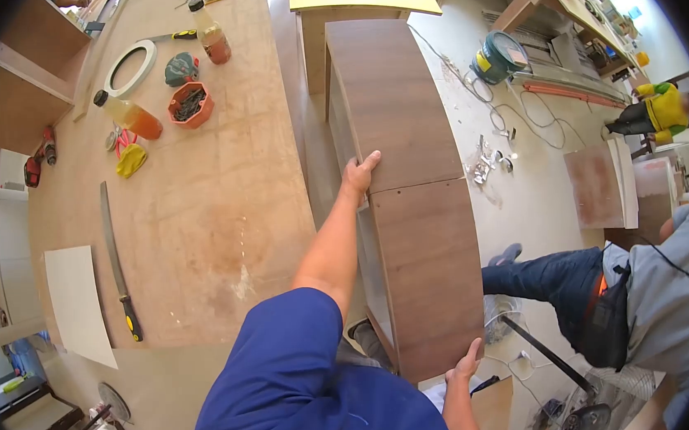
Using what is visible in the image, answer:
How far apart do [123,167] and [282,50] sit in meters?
1.220

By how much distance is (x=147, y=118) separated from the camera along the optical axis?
388mm

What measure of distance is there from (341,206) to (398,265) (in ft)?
0.625

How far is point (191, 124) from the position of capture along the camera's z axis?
437 mm

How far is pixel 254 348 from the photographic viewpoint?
222mm

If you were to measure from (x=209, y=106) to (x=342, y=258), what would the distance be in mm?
418

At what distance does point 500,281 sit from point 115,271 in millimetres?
1229

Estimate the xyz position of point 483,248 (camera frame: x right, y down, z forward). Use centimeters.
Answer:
(77.9, 17.9, 125.7)

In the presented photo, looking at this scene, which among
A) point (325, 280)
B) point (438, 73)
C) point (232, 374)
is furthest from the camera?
point (438, 73)

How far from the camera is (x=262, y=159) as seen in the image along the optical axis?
471 millimetres

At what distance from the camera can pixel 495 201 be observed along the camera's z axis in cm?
130.2

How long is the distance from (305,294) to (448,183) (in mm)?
422

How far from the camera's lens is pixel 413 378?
1.701 ft

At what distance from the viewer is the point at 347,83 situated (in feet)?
1.766

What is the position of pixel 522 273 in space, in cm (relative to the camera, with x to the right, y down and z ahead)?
(65.3, 20.5, 74.4)

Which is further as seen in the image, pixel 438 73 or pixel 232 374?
pixel 438 73

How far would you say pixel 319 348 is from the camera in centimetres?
23.0

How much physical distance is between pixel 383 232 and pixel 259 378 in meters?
0.414

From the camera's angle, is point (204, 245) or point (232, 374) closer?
point (232, 374)

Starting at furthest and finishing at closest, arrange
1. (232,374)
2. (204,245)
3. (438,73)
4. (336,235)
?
(438,73) > (204,245) > (336,235) > (232,374)

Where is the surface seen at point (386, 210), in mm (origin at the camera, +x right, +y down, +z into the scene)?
(91, -9, 544)

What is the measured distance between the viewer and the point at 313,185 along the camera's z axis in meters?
1.303

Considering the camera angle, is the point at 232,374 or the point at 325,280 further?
the point at 325,280
